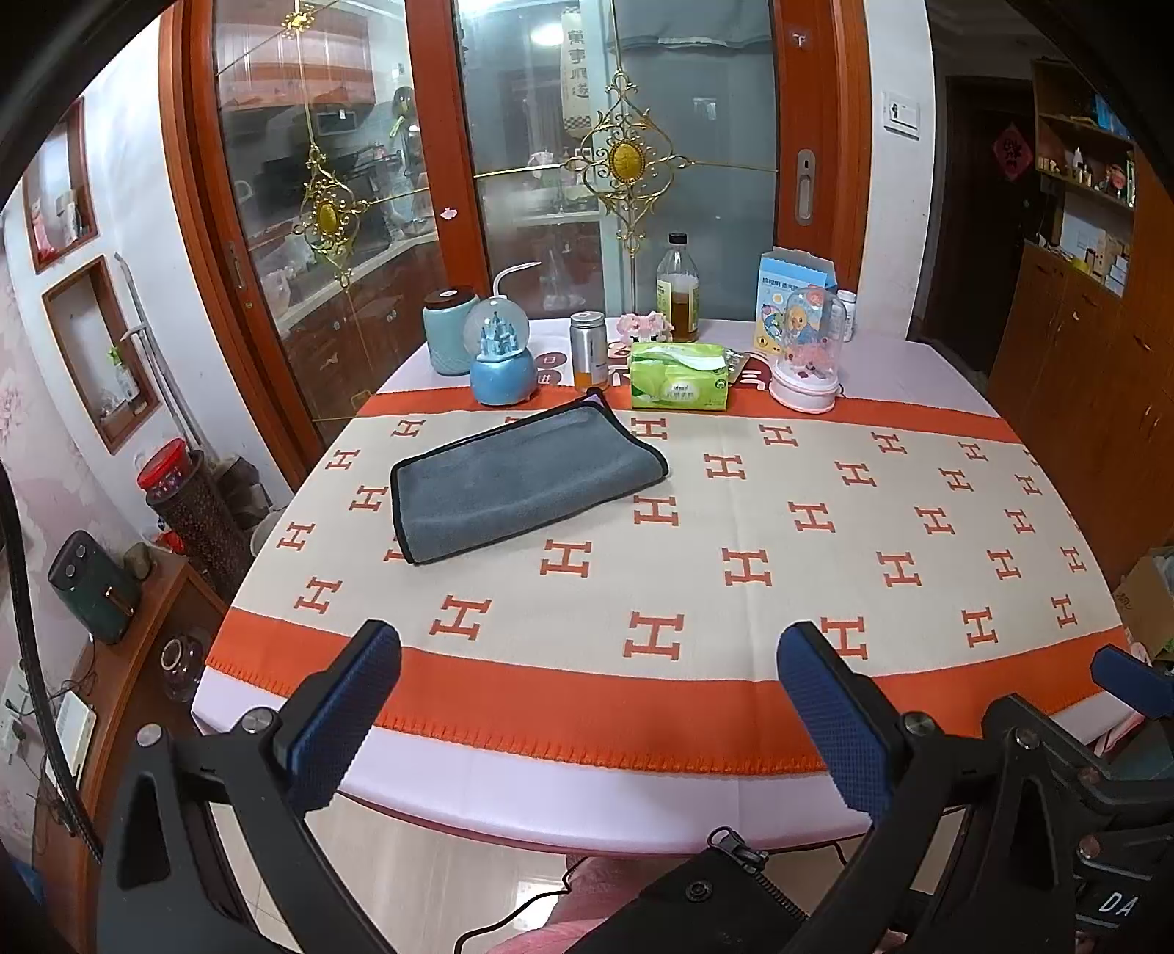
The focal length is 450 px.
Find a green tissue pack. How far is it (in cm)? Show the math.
Position in the image: (682, 376)
Edges: (630, 374), (728, 377)
Apparent size = sqrt((728 - 630)^2 + (377 - 374)^2) = 98 px
Physical size: about 13.2 cm
Depth = focal length * physical size / apparent size = 450 * 13.2 / 98 = 60.6 cm
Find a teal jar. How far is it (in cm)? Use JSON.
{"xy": [446, 310], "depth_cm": 66.3}
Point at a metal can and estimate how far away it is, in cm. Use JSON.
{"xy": [588, 332], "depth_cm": 60.5}
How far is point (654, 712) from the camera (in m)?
0.32
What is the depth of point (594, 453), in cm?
53.0
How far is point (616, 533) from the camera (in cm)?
45.7
